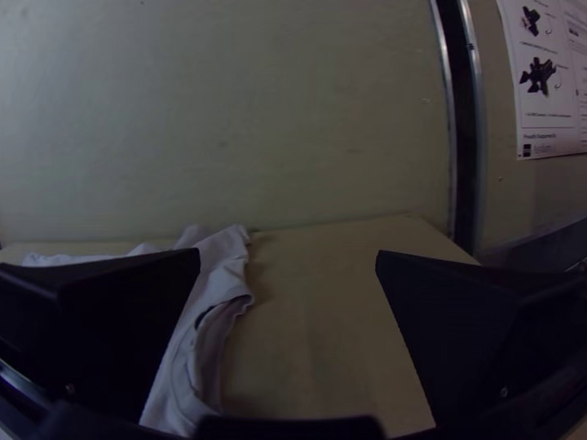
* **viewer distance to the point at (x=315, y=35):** 0.47 m
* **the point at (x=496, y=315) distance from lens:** 0.05 m
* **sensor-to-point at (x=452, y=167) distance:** 0.54 m
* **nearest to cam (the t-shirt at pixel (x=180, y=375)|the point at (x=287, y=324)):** the t-shirt at pixel (x=180, y=375)
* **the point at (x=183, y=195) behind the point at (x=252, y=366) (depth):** 0.33 m
